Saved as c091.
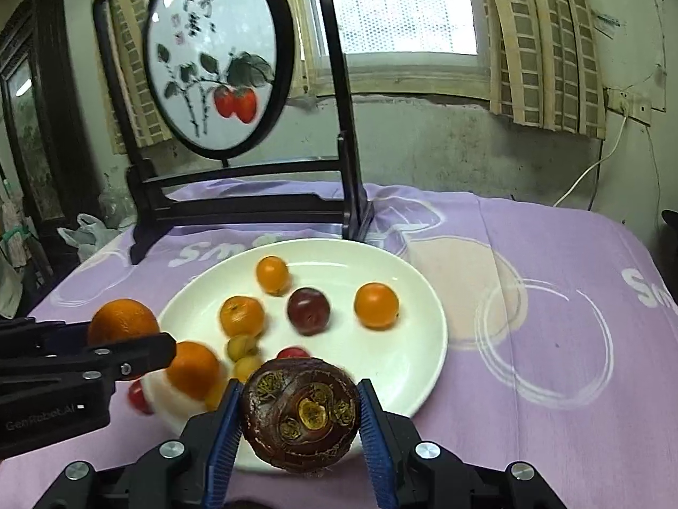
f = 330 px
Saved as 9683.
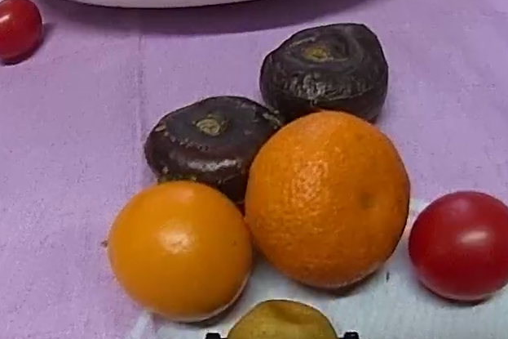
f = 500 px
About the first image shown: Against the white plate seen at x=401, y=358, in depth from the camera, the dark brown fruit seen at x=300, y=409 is closer.
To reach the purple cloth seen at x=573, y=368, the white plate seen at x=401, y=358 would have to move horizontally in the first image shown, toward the right.
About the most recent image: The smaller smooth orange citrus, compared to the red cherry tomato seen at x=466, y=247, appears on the left side in the image.
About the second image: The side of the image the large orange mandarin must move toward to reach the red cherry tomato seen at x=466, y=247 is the right.
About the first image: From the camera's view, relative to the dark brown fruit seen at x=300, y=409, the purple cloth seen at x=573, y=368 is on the right.
